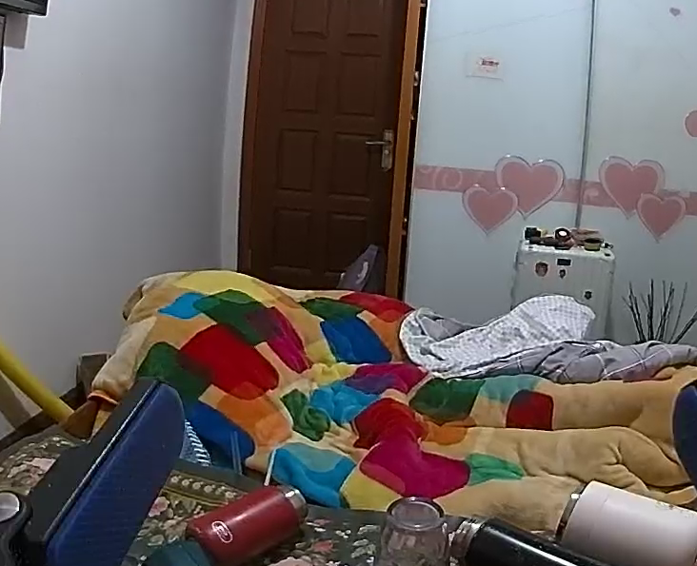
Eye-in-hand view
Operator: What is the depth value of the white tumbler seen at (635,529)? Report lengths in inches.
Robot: approximately 18.3 in
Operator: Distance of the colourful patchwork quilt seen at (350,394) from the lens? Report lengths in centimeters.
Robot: approximately 108.7 cm
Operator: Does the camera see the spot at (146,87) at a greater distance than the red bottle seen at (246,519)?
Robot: yes
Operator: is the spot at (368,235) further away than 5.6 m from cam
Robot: no
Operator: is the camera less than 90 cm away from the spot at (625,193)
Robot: no
